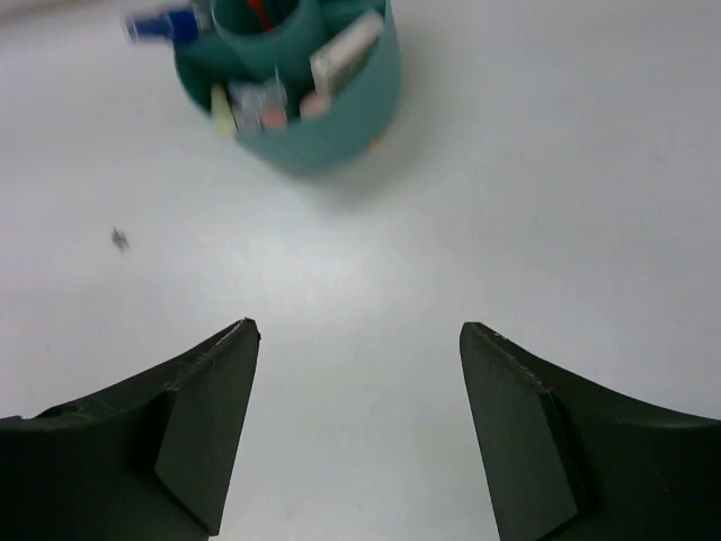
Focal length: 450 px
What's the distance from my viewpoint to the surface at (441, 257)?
Depth: 13.0 in.
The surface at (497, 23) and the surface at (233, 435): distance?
About 14.4 in apart.
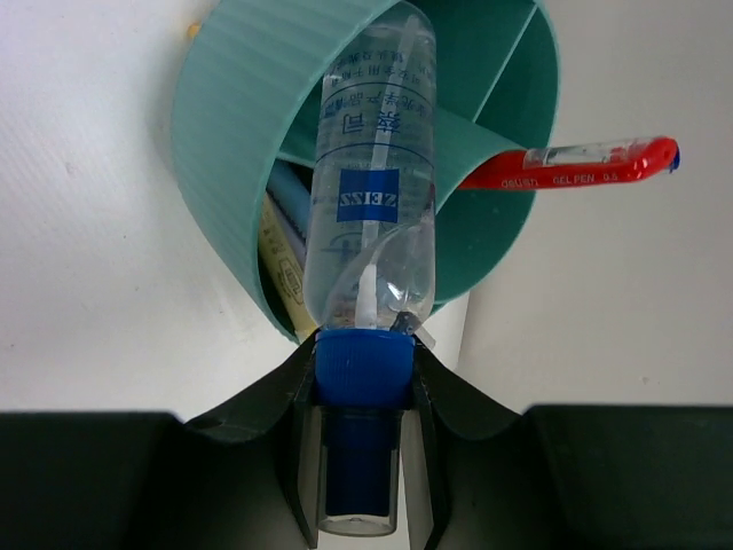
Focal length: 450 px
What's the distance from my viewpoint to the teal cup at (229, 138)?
Depth: 5.1 in.
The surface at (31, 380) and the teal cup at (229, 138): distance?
About 6.7 in apart.
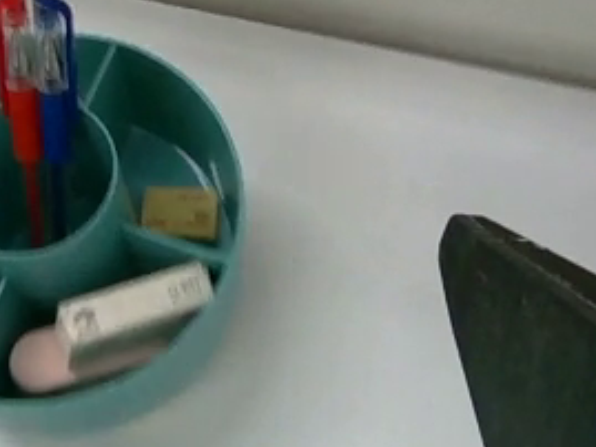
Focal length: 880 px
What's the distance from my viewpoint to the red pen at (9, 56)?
Depth: 10.5 in.
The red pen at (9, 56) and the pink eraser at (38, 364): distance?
About 4.2 in apart.
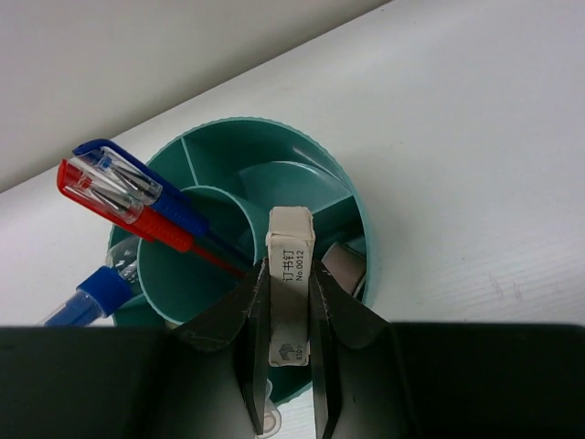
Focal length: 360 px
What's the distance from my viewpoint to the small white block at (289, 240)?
Depth: 4.7 in.
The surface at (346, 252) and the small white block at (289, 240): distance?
About 3.8 in apart.
